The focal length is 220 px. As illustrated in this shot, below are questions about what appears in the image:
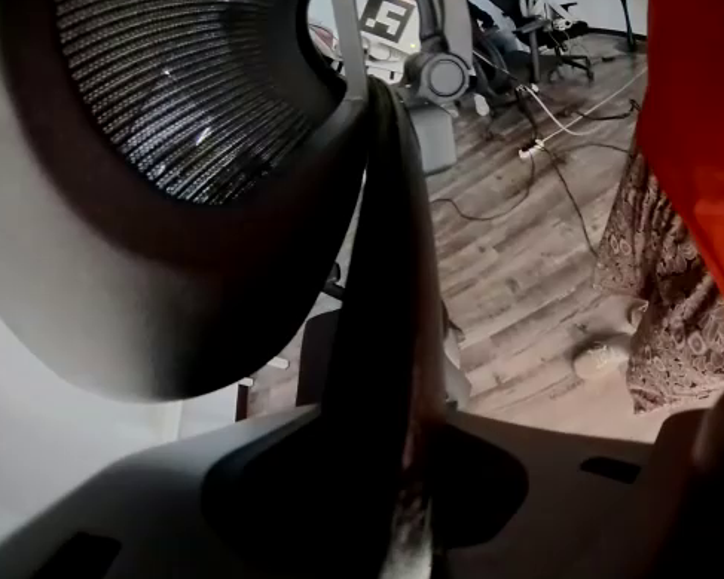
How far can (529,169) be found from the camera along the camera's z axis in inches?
42.12

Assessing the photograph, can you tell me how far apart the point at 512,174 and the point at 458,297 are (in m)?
0.870

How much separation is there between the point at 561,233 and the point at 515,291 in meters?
0.379

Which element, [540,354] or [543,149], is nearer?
[540,354]

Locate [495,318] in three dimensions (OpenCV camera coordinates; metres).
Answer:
(0.584, 0.124, 0.890)

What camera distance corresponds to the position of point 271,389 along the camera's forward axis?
4.675ft

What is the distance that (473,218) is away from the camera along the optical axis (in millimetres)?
1186

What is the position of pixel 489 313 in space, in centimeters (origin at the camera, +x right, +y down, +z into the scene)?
(56.9, 10.6, 91.6)

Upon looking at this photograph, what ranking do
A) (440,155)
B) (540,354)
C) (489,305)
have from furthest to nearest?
(489,305) > (540,354) > (440,155)

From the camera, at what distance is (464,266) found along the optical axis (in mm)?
1098

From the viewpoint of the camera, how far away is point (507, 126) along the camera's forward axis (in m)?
1.306

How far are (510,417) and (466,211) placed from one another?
1.109 m

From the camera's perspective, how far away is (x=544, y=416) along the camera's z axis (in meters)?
0.603

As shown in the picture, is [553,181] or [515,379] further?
[553,181]

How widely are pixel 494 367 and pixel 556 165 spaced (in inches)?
47.76

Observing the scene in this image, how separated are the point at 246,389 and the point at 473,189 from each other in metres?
2.112

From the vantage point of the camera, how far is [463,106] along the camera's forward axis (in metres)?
1.772

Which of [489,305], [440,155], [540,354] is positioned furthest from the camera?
[489,305]

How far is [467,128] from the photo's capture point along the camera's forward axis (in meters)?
1.578

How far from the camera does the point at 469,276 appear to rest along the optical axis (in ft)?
3.466

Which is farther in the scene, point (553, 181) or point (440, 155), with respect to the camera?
point (553, 181)

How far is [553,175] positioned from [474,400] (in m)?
1.270

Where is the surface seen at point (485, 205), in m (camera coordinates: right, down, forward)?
(0.713, -0.493, 1.169)
